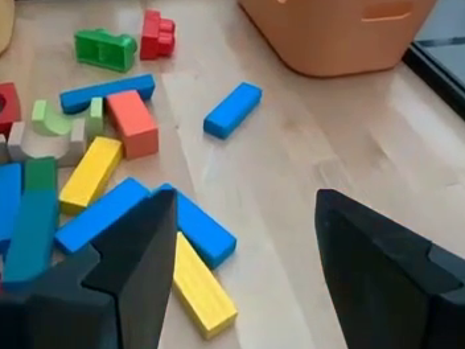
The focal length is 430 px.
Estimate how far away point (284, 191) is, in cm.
36.4
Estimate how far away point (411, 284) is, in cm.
6.4
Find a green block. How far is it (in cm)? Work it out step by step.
Pixel: (105, 50)
Edge pixels: (75, 42), (134, 55)
Size in pixels = √((134 − 75)² + (55 − 42)²) = 60 px
True size ≈ 6.8 cm
Distance = focal length × true size / size in pixels = 430 × 6.8 / 60 = 48.7 cm
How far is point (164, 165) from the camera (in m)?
0.378
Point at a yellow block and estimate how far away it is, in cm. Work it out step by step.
Pixel: (208, 303)
Edge pixels: (180, 295), (212, 274)
Size in pixels = √((212 − 180)² + (295 − 274)²) = 38 px
True size ≈ 2.5 cm
Distance = focal length × true size / size in pixels = 430 × 2.5 / 38 = 28.3 cm
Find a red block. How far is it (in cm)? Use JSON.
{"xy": [157, 28], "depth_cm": 49.6}
